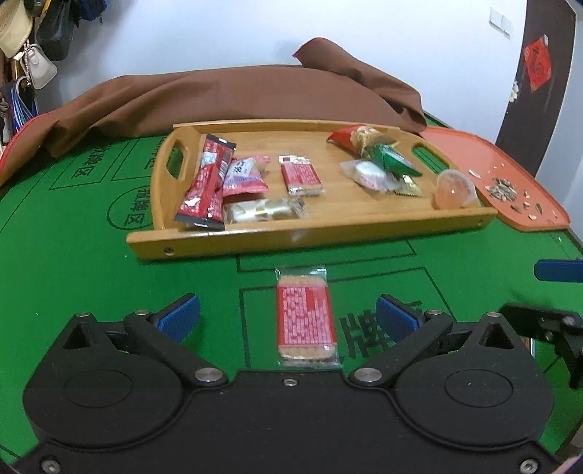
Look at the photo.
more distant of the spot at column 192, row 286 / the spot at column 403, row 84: the spot at column 403, row 84
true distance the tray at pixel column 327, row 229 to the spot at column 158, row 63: 90 centimetres
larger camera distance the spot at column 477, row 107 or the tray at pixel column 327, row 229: the spot at column 477, row 107
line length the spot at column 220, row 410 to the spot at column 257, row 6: 99 centimetres
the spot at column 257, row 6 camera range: 66 centimetres
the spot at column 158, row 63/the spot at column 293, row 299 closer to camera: the spot at column 293, row 299
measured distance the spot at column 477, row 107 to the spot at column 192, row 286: 143 centimetres
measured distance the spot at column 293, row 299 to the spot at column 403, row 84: 59 centimetres
